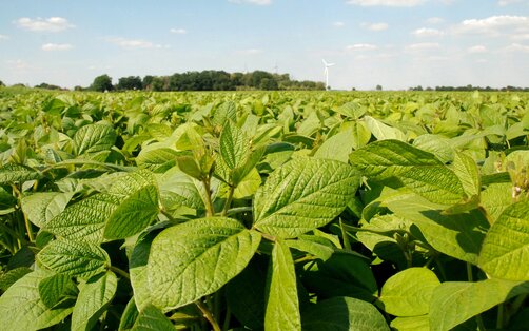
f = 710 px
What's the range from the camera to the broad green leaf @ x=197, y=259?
About 52.7 cm
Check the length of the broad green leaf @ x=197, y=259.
About 10.0 cm
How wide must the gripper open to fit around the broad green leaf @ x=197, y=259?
About 5.6 cm
